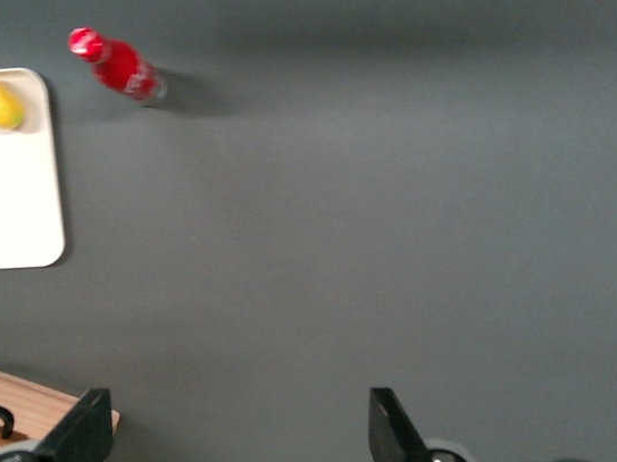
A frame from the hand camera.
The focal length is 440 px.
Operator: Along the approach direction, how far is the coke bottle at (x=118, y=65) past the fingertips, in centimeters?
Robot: 32.2 centimeters
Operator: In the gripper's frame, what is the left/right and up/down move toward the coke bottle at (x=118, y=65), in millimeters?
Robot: Left: 141 millimeters; up: 200 millimeters
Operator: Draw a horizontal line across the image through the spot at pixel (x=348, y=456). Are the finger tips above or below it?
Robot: Above
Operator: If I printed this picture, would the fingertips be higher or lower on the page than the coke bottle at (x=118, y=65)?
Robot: Lower
